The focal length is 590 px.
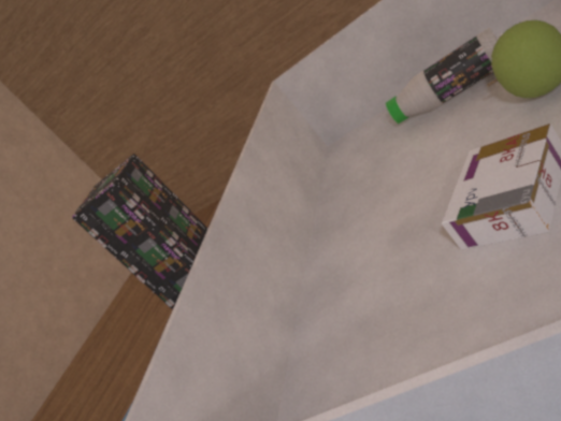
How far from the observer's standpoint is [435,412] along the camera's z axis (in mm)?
215

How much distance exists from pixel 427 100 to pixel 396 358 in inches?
13.55

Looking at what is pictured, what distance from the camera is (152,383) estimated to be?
366mm

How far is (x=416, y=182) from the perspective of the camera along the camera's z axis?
0.578 metres

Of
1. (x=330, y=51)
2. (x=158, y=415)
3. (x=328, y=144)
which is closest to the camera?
(x=158, y=415)

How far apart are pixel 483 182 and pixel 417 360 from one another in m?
0.145

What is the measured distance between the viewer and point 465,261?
1.433ft

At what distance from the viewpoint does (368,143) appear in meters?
0.734

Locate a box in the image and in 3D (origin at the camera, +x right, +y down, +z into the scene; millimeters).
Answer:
(507, 189), at (160, -15, 415)

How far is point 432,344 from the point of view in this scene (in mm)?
395

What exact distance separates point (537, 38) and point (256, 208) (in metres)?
0.292

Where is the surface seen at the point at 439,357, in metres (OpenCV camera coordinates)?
(0.104, 0.096, 0.382)

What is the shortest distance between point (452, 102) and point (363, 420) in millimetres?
504

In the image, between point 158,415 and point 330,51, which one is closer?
point 158,415

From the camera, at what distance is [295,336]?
516 mm

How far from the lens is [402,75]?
75.5cm

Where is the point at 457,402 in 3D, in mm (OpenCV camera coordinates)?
(64, 69, 210)

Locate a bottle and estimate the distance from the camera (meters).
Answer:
[445,77], 0.641 meters
